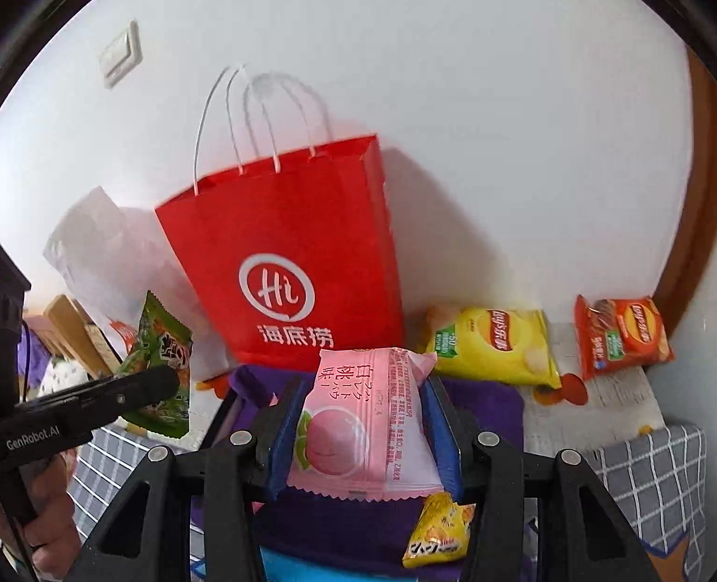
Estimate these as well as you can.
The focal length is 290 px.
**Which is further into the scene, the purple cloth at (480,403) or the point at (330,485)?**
the purple cloth at (480,403)

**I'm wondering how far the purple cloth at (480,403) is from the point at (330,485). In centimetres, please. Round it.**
25cm

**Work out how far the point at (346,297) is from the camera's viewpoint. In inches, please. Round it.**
11in

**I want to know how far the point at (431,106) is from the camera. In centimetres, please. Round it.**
24cm

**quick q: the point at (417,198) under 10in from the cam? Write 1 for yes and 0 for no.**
0

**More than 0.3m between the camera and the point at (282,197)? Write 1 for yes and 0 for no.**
0

